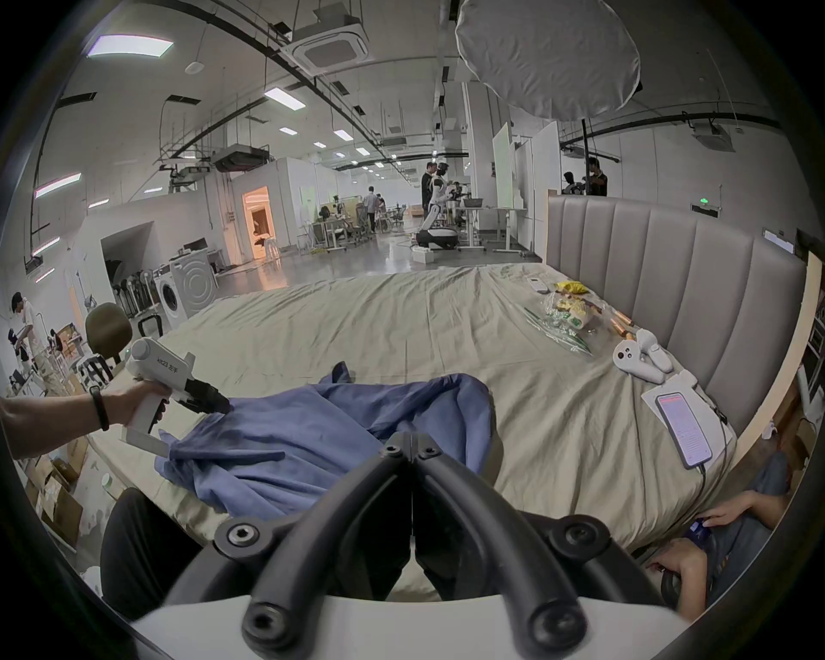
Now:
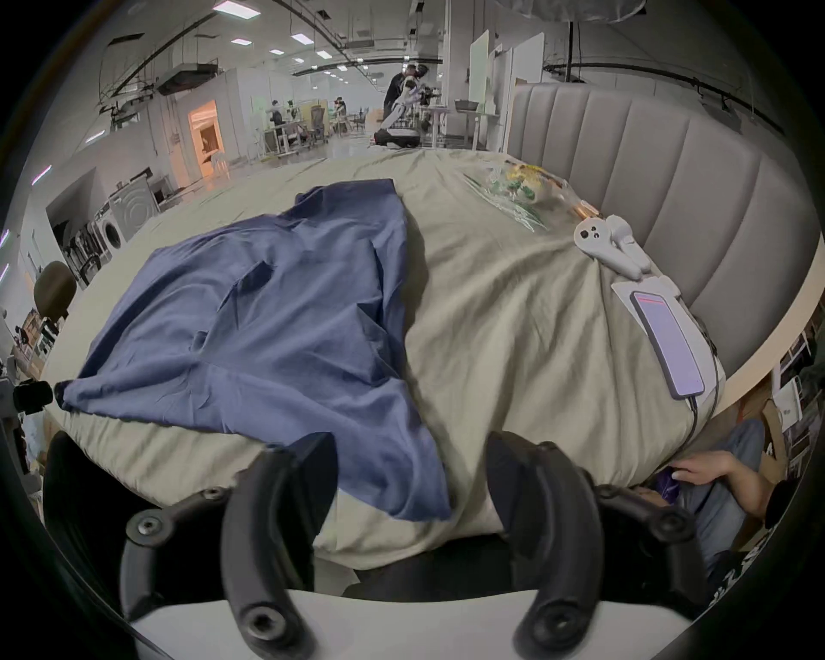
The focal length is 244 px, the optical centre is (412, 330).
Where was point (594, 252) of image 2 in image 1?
[628, 368]
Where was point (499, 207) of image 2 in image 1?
[555, 339]
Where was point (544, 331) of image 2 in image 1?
[596, 444]
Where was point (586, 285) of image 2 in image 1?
[622, 401]
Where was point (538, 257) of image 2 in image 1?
[589, 385]
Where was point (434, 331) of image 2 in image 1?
[533, 453]
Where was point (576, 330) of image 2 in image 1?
[616, 439]
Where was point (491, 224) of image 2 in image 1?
[553, 358]
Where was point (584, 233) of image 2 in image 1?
[620, 355]
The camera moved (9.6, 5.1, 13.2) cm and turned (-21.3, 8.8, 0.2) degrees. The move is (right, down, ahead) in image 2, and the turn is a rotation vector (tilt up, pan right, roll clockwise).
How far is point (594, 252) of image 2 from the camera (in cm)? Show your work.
Match in image 1: (628, 368)
Lens distortion: too large to triangulate
Estimated depth: about 30.2 cm
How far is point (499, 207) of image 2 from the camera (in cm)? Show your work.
Match in image 1: (555, 339)
Lens distortion: too large to triangulate
Estimated depth: about 39.6 cm
